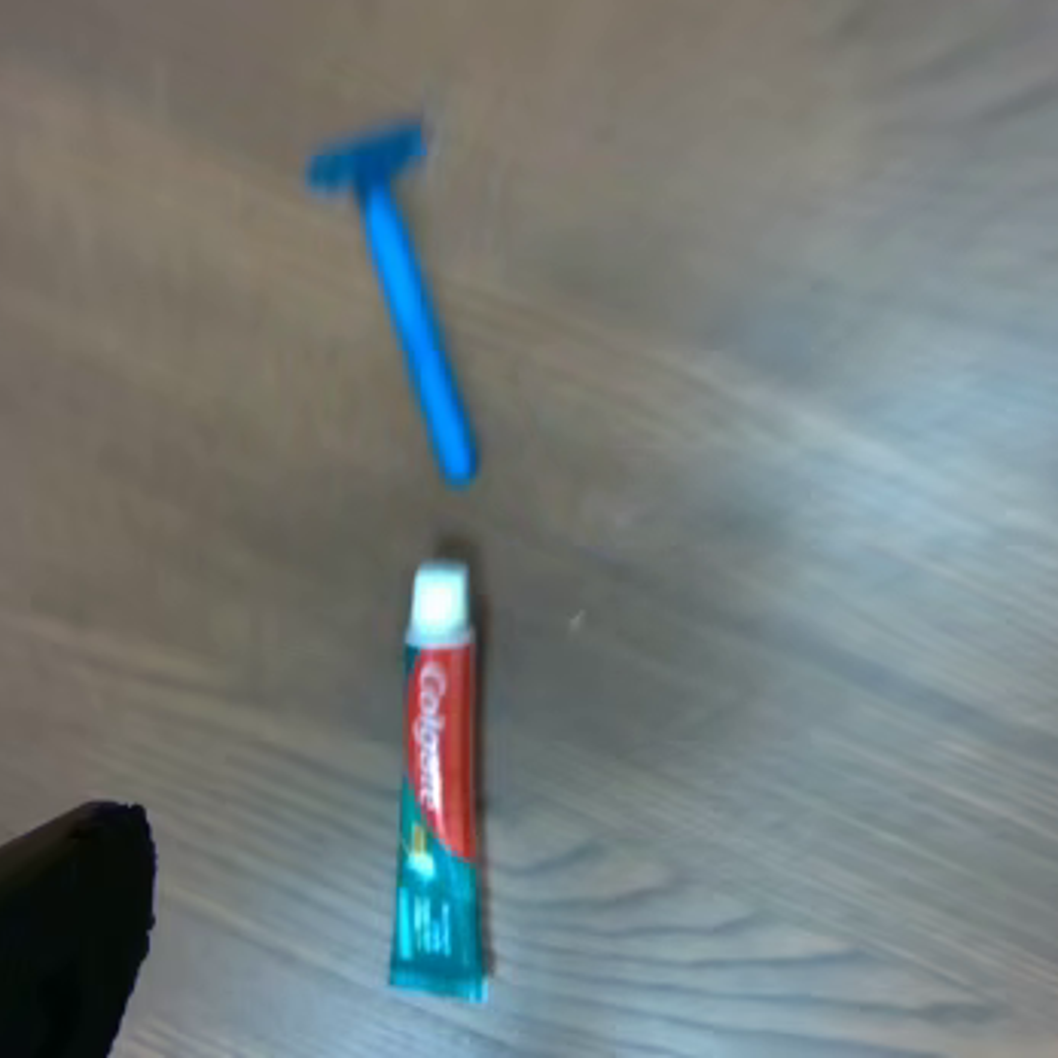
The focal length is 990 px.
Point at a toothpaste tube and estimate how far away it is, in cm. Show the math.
Pixel: (437, 910)
Edges: (437, 562), (437, 992)
Size in pixels = 992 - 562 = 430 px
Real size: about 14.5 cm
Depth = focal length * real size / size in pixels = 990 * 14.5 / 430 = 33.4 cm
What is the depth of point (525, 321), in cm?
32.4
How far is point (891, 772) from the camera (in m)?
0.324
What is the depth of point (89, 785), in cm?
34.1
